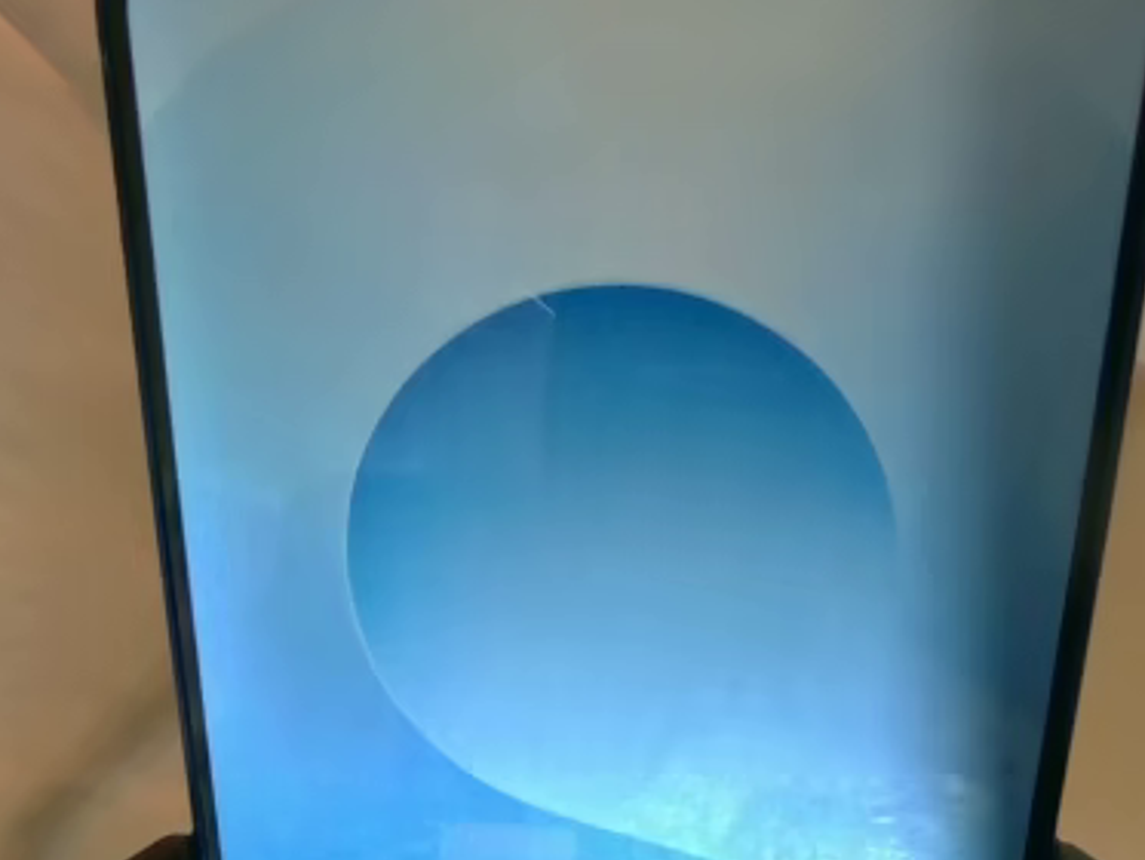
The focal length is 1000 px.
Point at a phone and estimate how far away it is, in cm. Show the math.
Position in the image: (636, 277)
Opposite edges: (164, 540), (1100, 540)
Apparent span = 1100 − 164 = 936 px
True span ≈ 7.4 cm
Distance = focal length × true span ÷ apparent span = 1000 × 7.4 ÷ 936 = 7.9 cm
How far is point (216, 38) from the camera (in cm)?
6.8
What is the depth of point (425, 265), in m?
0.074
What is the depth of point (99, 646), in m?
0.279
